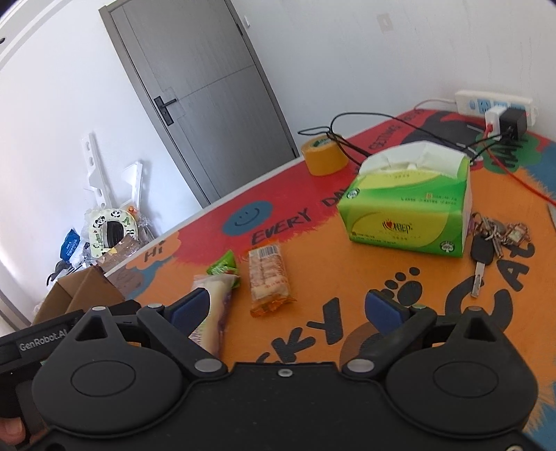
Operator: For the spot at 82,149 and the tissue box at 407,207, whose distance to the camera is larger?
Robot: The spot at 82,149 is further.
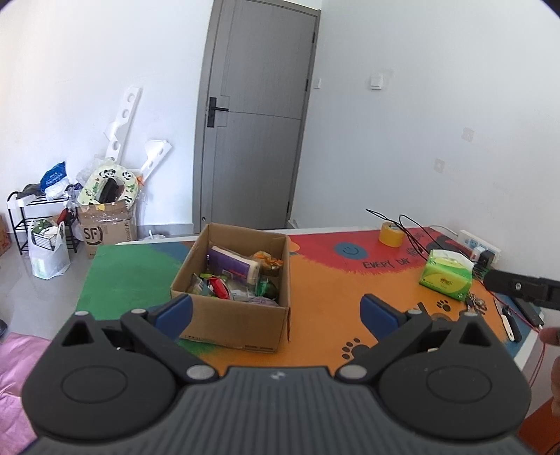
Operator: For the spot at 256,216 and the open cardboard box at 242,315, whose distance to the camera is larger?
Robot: The spot at 256,216 is further.
